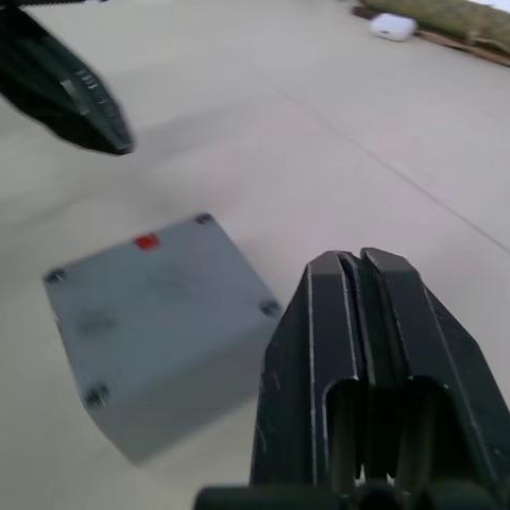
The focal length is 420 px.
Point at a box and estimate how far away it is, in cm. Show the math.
Location: (168, 318)
Edge pixels: (74, 374), (273, 298)
Apparent span = sqrt((273 - 74)**2 + (374 - 298)**2) = 213 px
Physical span ~ 7.4 cm
Depth = focal length * physical span / apparent span = 420 * 7.4 / 213 = 14.6 cm
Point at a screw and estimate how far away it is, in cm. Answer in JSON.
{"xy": [204, 218], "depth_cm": 19.2}
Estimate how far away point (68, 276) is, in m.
0.162
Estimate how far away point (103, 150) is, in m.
0.161
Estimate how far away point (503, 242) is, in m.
0.274
